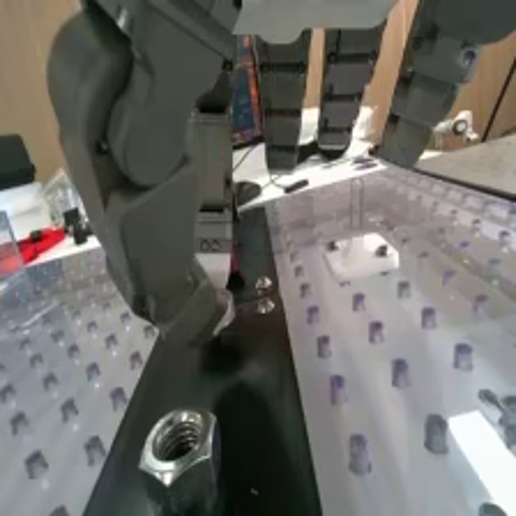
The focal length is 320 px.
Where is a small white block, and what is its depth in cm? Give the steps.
Location: (362, 256)
Edge pixels: (329, 263), (394, 249)
Size in pixels = √((394 − 329)² + (263 − 249)²) = 66 px
True size ≈ 3.9 cm
Depth = focal length × true size / size in pixels = 320 × 3.9 / 66 = 18.9 cm
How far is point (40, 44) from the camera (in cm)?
239.4
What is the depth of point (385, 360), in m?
0.127
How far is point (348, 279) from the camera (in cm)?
18.7
